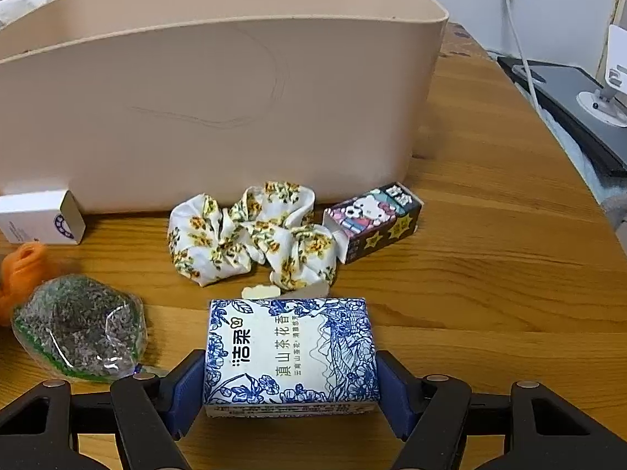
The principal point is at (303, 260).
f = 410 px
<question>Compute the position of the floral scrunchie relative to the camera in centimeters. Axis convention: x right, y down, z forward.</question>
<answer>-4.1, -1.0, 20.6</answer>
<question>From the gripper camera's point of view, where exactly is the blue-and-white tissue pack? Please answer with x, y, z in centimeters using the axes x right, y down, z forward.</question>
<answer>-0.6, 3.1, 13.2</answer>
